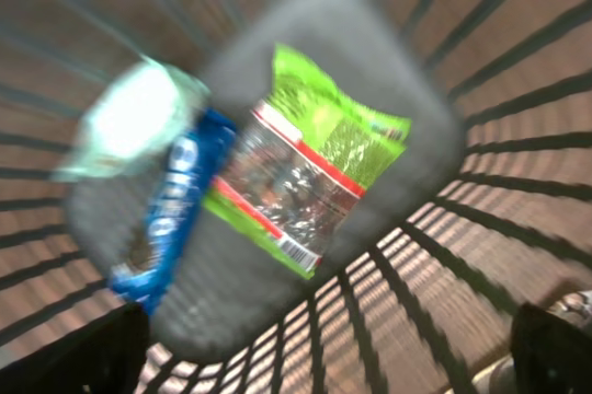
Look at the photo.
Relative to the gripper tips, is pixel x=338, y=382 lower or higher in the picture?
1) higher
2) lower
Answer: 2
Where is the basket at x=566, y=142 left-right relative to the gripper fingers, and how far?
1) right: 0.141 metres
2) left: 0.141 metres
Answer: 1
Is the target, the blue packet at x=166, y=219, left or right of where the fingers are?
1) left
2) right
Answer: 1
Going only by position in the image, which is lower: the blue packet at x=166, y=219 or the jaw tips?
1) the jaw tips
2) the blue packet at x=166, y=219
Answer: 1
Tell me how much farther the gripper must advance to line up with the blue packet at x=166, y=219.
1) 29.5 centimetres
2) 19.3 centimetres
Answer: 2
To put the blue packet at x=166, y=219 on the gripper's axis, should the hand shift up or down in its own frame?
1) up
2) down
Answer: 2
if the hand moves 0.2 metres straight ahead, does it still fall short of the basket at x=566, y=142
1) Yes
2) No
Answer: 2
